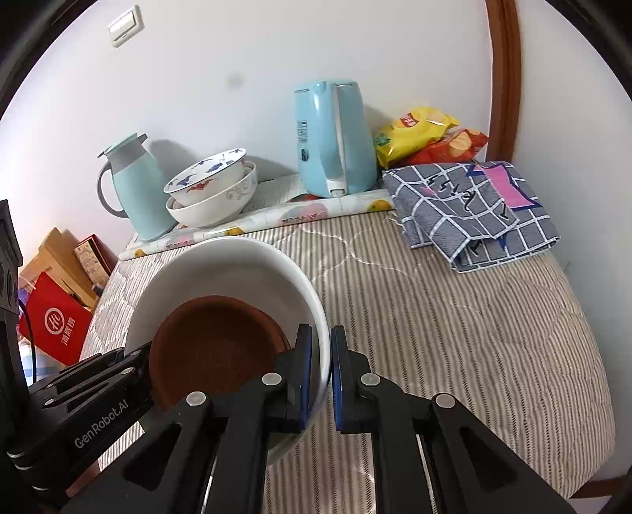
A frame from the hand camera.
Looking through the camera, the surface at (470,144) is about 31.0 cm away.
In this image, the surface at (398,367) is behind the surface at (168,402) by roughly 14.0 cm.
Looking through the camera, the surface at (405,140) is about 38.5 cm away.
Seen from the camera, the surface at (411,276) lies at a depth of 29.7 cm.
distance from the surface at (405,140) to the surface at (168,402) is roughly 48.1 cm
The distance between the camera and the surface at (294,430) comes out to 6.3 cm.
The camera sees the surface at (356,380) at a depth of 7.8 cm.
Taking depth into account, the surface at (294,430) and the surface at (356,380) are 2.8 cm apart.
